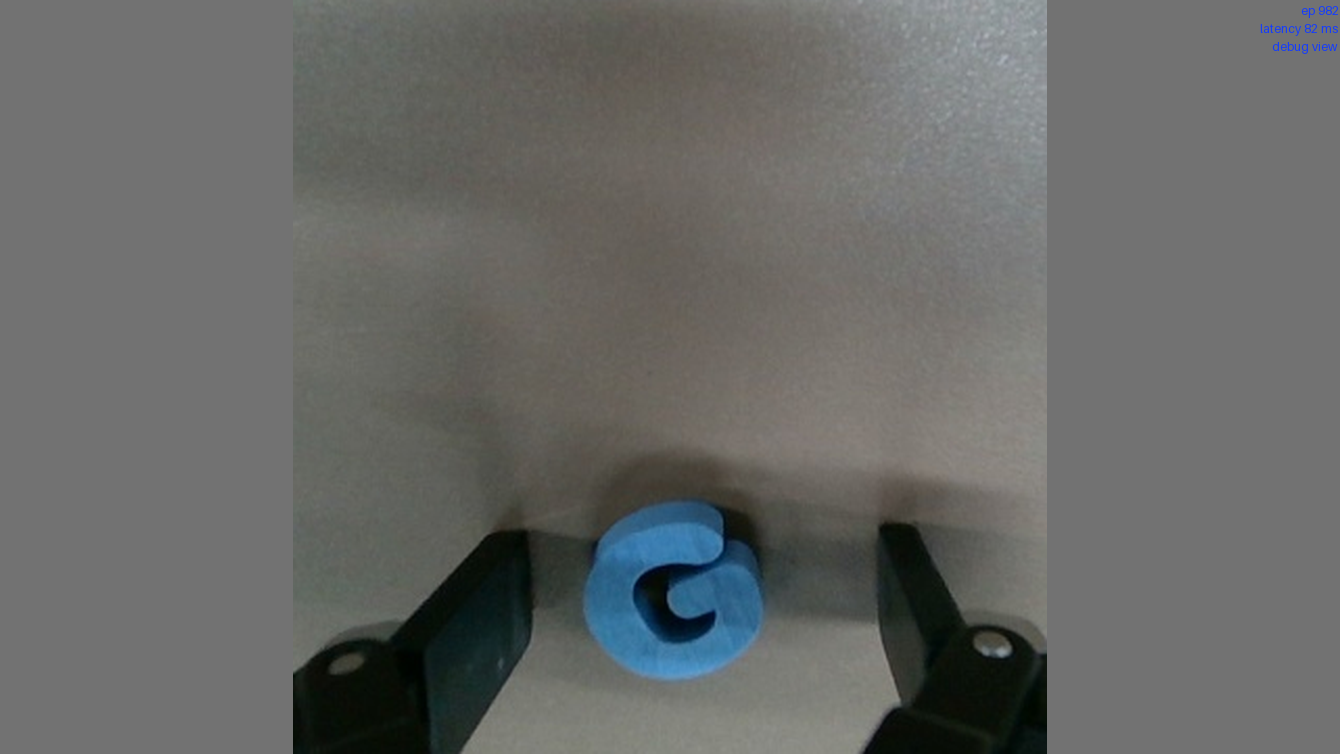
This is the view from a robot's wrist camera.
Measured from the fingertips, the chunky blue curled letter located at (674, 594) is 0.9 inches away.
